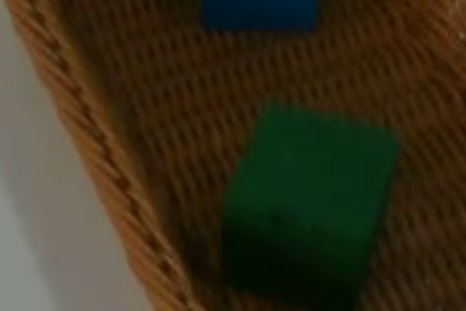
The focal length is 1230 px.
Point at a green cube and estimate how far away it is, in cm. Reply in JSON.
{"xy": [305, 196], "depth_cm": 40.7}
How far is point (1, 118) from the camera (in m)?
0.52
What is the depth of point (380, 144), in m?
0.42
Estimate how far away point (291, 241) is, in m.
0.41
